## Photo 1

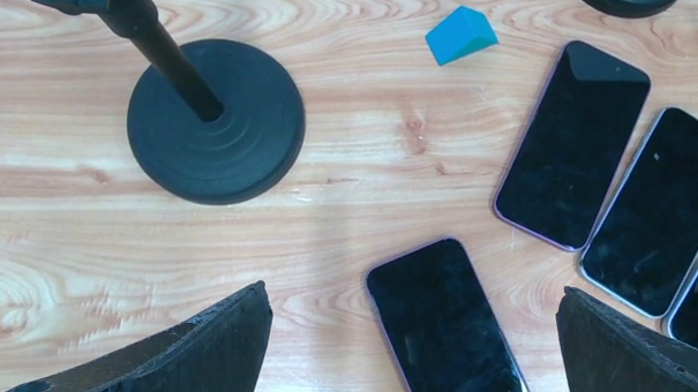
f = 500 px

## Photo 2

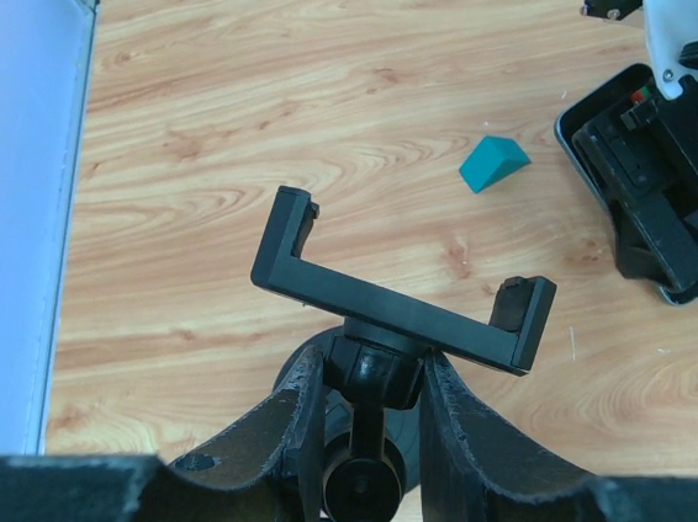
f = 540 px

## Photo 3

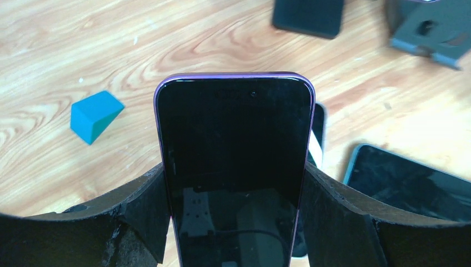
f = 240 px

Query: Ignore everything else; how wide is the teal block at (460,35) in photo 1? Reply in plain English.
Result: The teal block at (460,35) in photo 1 is roughly 3.1 cm across.
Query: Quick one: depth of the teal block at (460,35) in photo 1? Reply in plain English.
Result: From where the picture was taken, the teal block at (460,35) in photo 1 is about 34.5 cm away.
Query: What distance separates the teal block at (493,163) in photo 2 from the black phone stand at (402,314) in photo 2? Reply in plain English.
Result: Between the teal block at (493,163) in photo 2 and the black phone stand at (402,314) in photo 2, the distance is 28.6 cm.
